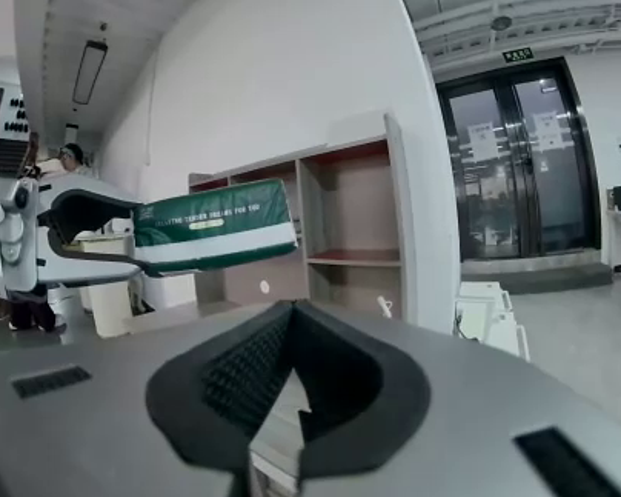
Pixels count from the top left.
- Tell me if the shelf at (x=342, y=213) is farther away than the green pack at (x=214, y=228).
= Yes.
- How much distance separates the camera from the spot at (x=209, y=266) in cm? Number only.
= 20.7
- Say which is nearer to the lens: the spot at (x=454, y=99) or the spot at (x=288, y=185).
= spot at (x=288, y=185)
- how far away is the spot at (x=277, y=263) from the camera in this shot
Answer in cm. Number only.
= 86.7
